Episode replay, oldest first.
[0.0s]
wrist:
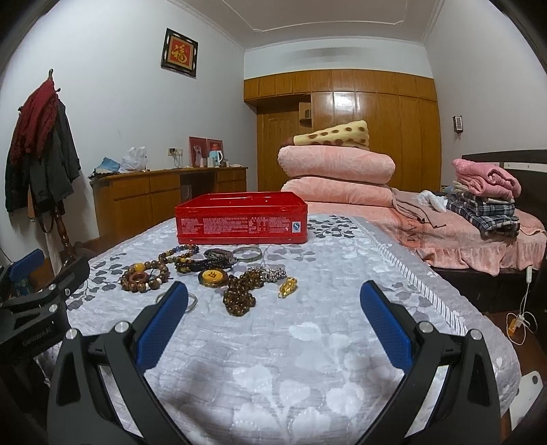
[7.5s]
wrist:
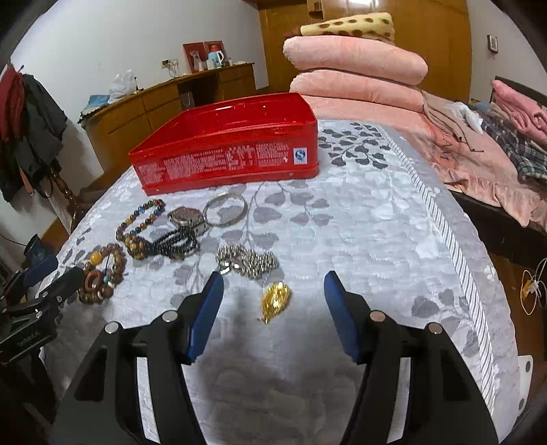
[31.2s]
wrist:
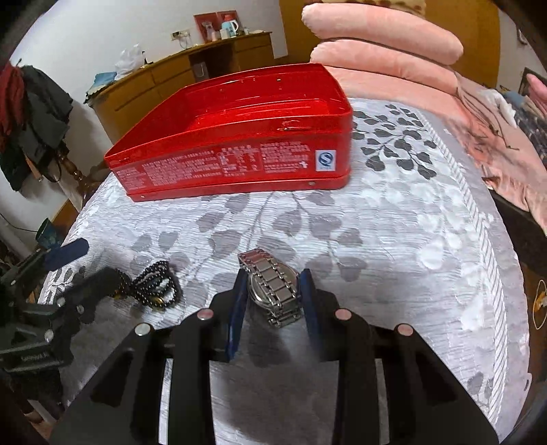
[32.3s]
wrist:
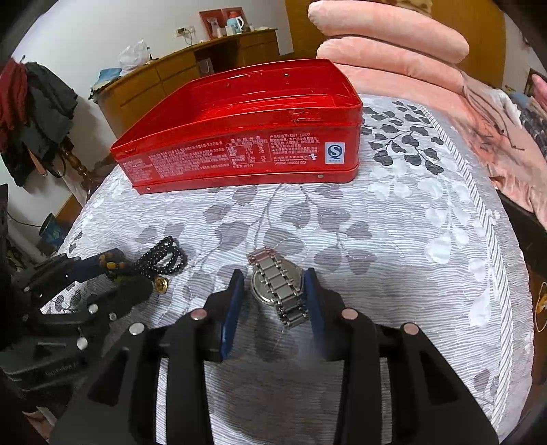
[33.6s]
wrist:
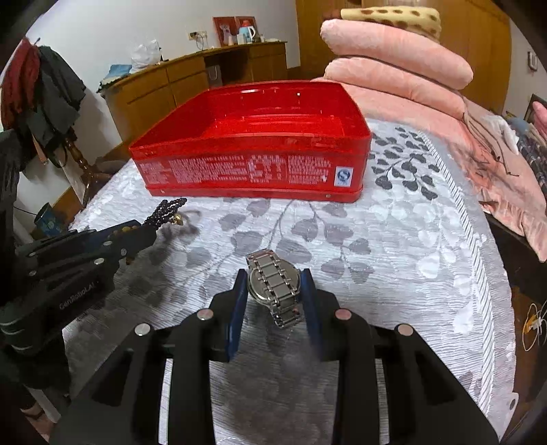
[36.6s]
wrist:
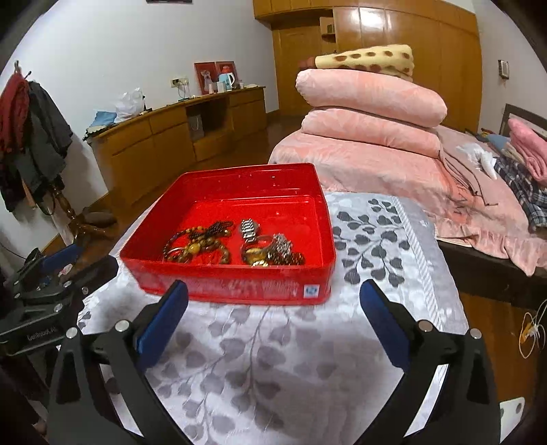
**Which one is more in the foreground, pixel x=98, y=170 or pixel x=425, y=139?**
pixel x=425, y=139

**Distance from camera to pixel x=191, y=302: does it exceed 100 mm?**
Yes.

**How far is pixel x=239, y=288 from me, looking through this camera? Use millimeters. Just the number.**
199

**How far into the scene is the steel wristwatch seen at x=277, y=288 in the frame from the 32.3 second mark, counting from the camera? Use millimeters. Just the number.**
107

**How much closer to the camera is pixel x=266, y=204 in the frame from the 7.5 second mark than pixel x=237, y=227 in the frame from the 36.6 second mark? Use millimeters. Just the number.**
112

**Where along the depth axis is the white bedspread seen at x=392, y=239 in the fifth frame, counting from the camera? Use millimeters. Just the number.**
158

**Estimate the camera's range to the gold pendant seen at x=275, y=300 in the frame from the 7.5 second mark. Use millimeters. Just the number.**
133

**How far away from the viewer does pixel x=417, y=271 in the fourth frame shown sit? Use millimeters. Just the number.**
111

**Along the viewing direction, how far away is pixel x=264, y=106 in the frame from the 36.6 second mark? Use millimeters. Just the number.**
2480

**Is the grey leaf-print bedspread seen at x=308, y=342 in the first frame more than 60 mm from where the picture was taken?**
Yes.

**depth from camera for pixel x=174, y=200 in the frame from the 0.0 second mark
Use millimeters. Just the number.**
1839

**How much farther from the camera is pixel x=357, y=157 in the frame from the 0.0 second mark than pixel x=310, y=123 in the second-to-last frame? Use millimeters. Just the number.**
667

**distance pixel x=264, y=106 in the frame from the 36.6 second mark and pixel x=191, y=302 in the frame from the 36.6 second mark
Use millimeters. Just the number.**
2798

